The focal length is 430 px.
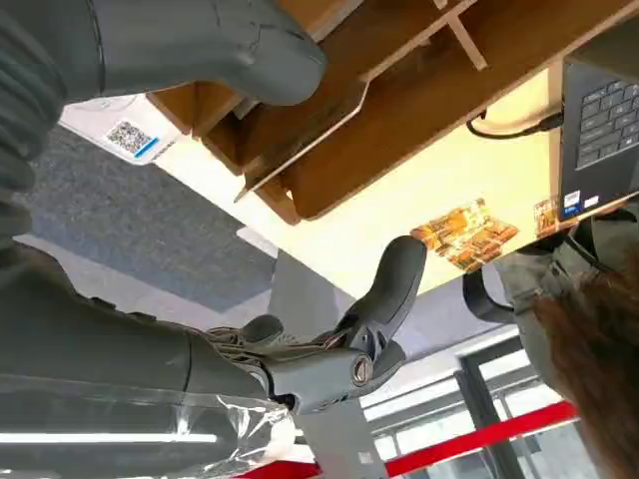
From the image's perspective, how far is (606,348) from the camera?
63.0 centimetres

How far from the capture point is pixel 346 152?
0.637ft

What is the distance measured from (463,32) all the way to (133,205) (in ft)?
4.807

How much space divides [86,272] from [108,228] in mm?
311

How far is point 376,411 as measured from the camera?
3944 mm

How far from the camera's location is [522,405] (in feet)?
11.230

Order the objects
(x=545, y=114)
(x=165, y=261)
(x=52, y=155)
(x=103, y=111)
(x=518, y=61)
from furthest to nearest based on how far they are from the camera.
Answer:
1. (x=165, y=261)
2. (x=52, y=155)
3. (x=545, y=114)
4. (x=103, y=111)
5. (x=518, y=61)

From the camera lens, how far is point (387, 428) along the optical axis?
12.540 feet

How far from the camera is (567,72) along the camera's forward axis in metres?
0.326

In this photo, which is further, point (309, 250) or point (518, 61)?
point (309, 250)

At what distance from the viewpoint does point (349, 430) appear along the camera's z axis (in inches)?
46.90

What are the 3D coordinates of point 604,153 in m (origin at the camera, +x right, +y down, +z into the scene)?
(0.281, -0.085, 0.419)

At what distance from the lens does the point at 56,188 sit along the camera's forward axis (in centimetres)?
133.3

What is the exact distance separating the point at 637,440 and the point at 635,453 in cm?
1.7

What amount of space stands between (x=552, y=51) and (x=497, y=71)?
0.062 feet

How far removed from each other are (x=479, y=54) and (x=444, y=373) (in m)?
3.832

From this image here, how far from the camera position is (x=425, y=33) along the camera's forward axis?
0.504 ft

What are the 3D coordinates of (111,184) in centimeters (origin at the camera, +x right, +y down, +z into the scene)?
(-65.3, -17.4, 136.2)

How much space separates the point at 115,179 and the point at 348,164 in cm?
133.6

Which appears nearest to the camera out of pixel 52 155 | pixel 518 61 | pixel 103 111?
pixel 518 61

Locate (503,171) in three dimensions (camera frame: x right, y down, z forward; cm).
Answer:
(18.5, -6.9, 43.1)

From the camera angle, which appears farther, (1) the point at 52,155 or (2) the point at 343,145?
(1) the point at 52,155
